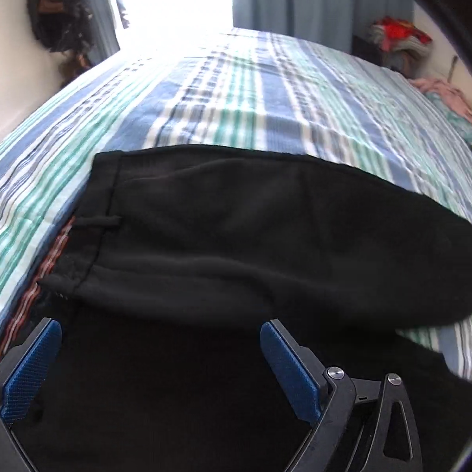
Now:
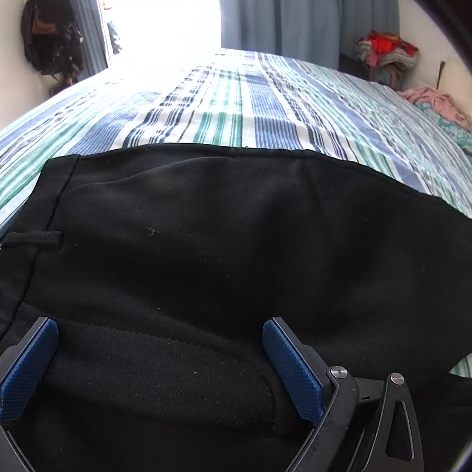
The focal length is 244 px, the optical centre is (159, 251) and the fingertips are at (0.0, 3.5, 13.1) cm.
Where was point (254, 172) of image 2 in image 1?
[262, 173]
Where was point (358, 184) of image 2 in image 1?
[346, 185]
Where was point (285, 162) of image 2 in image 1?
[286, 165]
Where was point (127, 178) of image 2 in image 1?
[166, 176]
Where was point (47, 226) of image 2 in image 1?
[106, 212]
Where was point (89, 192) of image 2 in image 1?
[137, 186]
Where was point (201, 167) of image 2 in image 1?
[222, 168]
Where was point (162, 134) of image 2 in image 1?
[188, 132]
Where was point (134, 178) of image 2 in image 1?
[172, 176]
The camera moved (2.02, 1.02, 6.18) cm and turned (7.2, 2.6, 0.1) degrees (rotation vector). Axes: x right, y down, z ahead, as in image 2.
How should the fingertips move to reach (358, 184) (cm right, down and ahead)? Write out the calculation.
Same point in image 1: (346, 185)
Lens distortion: too large to triangulate
Estimated depth ≈ 14.0 cm
Right of the camera ≈ 15.9 cm
Down from the camera ≈ -5.4 cm
Offset = (right, down, depth) − fingertips = (15.9, -5.4, 14.0) − (0.0, 3.5, 13.1) = (15.9, -8.9, 0.9) cm
If I closed now, would that point be between the fingertips? no
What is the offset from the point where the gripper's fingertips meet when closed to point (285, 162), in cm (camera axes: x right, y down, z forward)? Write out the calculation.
Same point in image 1: (286, 165)
Lens distortion: too large to triangulate
Estimated depth ≈ 16.8 cm
Right of the camera ≈ 10.2 cm
Down from the camera ≈ -7.2 cm
Offset = (right, down, depth) − fingertips = (10.2, -7.2, 16.8) − (0.0, 3.5, 13.1) = (10.2, -10.7, 3.7) cm
If I closed now, would that point be between the fingertips? no
